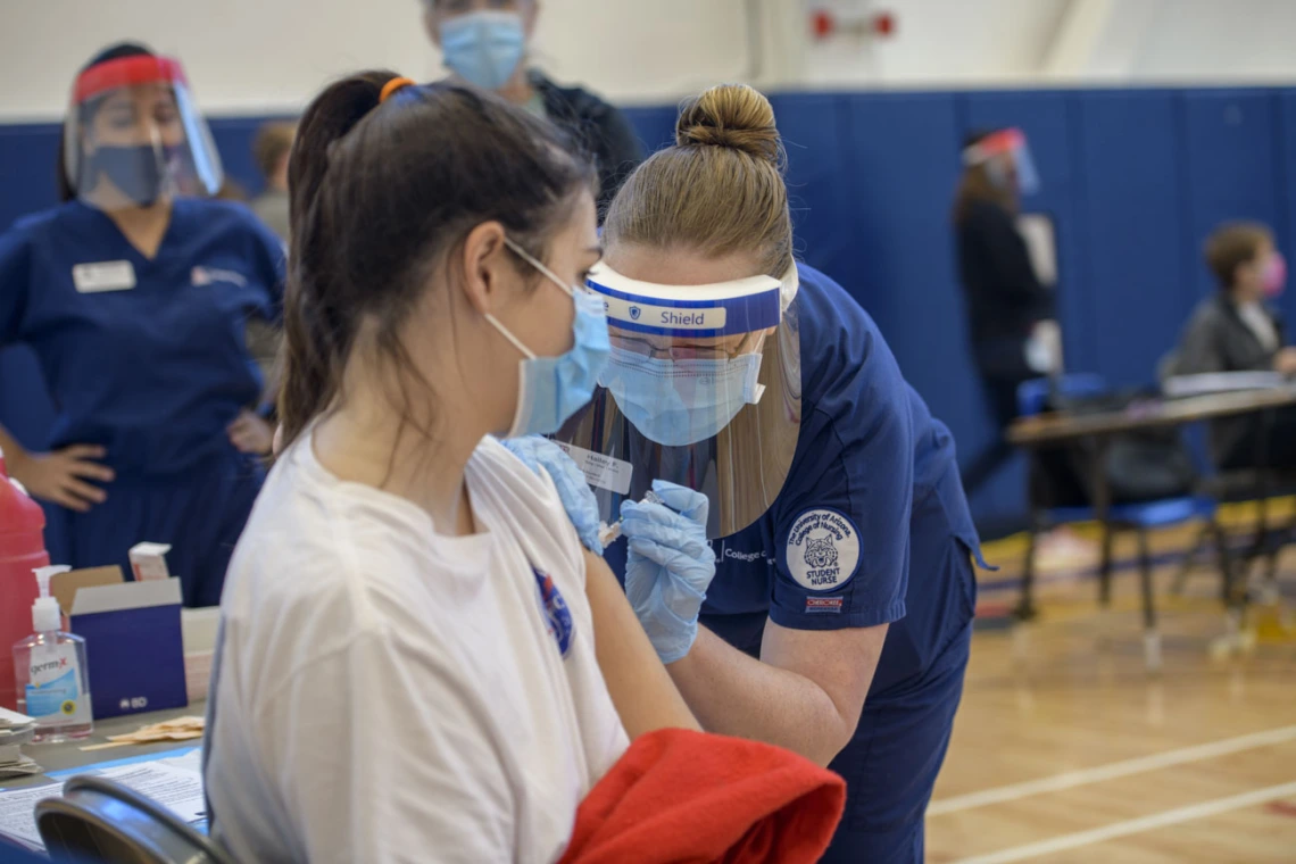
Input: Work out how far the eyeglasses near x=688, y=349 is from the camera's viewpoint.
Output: 1.82 m
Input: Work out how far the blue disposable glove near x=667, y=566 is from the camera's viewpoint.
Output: 1.79 m
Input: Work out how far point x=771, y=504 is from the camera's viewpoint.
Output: 1.90 m
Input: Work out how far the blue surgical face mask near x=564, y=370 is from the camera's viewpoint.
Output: 1.57 m
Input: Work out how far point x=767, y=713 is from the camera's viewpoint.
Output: 1.82 m
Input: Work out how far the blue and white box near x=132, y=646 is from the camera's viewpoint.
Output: 2.01 m
